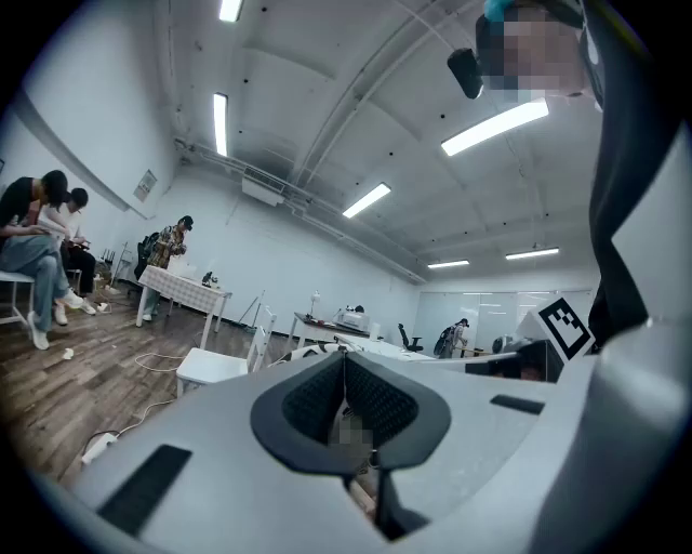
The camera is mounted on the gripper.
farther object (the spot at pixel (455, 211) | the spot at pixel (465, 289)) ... The spot at pixel (465, 289).
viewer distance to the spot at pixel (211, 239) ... 2.99 metres.
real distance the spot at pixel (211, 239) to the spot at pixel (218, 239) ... 0.17 metres.
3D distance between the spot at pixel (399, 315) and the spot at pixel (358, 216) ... 3.71 metres.
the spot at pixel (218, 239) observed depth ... 3.08 metres.
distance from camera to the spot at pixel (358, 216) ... 4.71 metres.
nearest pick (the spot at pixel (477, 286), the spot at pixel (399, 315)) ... The spot at pixel (477, 286).
